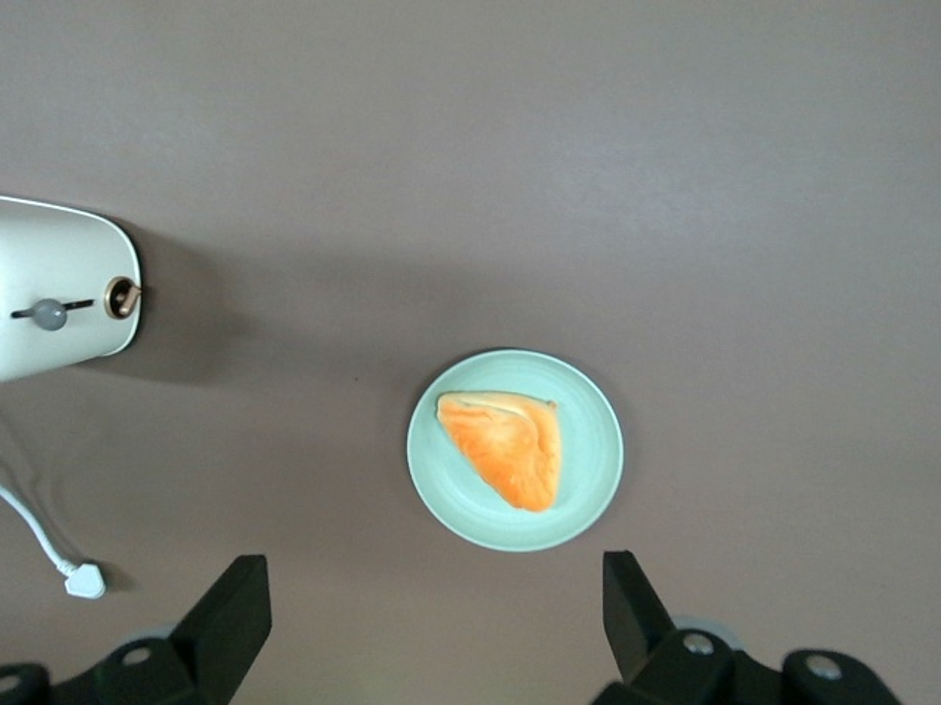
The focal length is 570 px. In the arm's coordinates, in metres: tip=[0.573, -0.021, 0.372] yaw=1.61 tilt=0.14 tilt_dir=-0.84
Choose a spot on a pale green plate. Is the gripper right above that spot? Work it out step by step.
Pale green plate: pixel (459, 498)
Going straight down, the gripper lands at: (512, 322)
Gap right in the picture ~ -0.053 m
Gap up in the picture ~ -0.171 m
Picture right, in the arm's axes = (cos(yaw), sin(yaw)) = (cos(1.61), sin(1.61)) = (-0.039, 0.999)
Picture up, in the arm's axes = (-sin(yaw), cos(yaw)) = (-0.999, -0.039)
Move = gap right * picture right + gap up * picture up = -0.053 * (-0.039, 0.999) + (-0.171) * (-0.999, -0.039) = (0.173, -0.046) m
Target = tip + move = (0.573, -0.021) + (0.173, -0.046) = (0.746, -0.067) m
Distance to move = sqrt(0.173**2 + (-0.046)**2) = 0.179 m
Lined up (within 0.02 m)? 0.179 >= 0.02, so no
